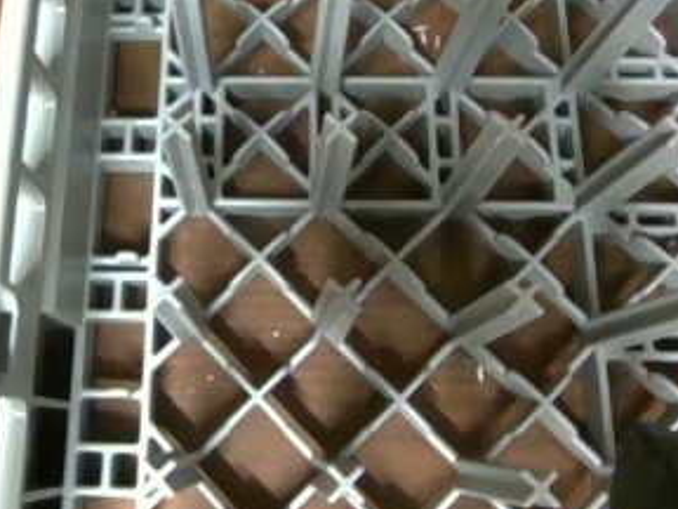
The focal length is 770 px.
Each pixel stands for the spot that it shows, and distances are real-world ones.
The distance separating pixel (100, 420) and pixel (253, 8) is roughly 19 centimeters.
Pixel (173, 267) is at a depth of 32 centimeters.
The distance from the camera to pixel (253, 8) is 33 centimeters.
From the lens, pixel (344, 104) is about 33 centimeters away.
The range from the camera to pixel (561, 309) is 32 centimeters.
A straight line from pixel (436, 354) to pixel (173, 267) would be 11 centimeters long.
